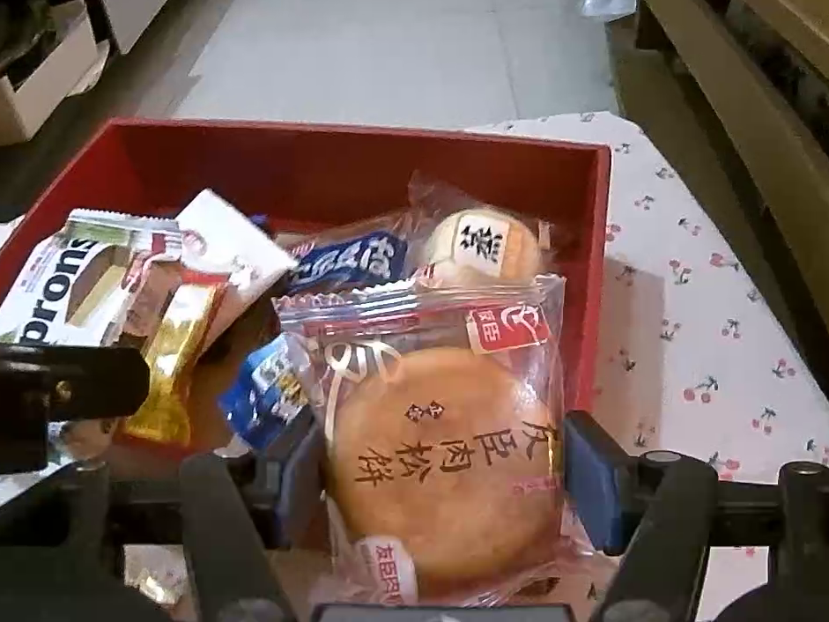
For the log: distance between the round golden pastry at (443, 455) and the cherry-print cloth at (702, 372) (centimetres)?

Roughly 20.3 centimetres.

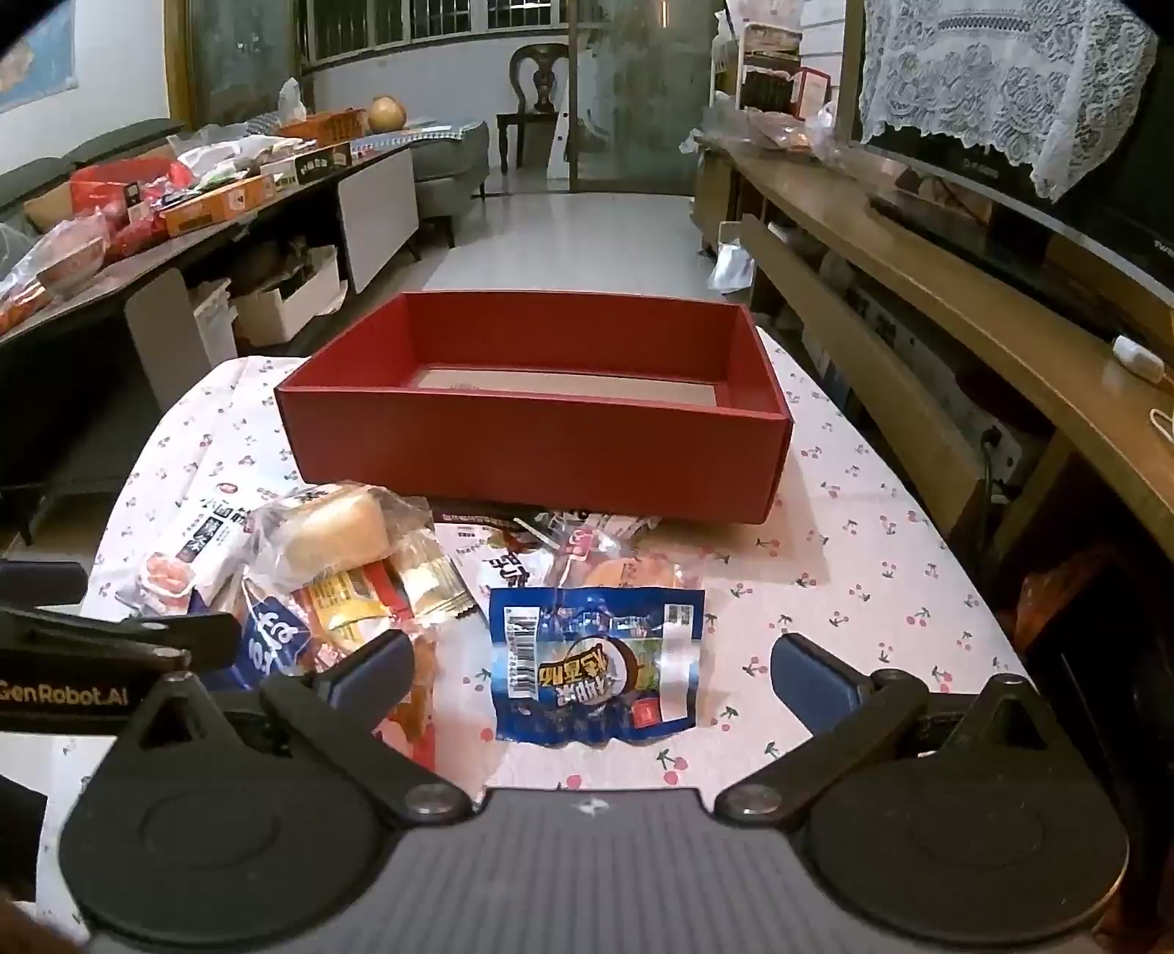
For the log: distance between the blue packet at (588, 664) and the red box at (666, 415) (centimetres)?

Roughly 12.1 centimetres.

